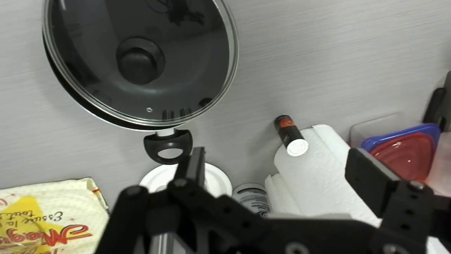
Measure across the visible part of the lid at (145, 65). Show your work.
Actual span ≈ 25.3 cm
Edges: (50, 65), (236, 65)
Apparent span = 236 − 50 = 186 px
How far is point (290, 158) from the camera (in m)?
0.541
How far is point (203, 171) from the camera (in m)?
0.140
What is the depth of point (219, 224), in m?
0.086
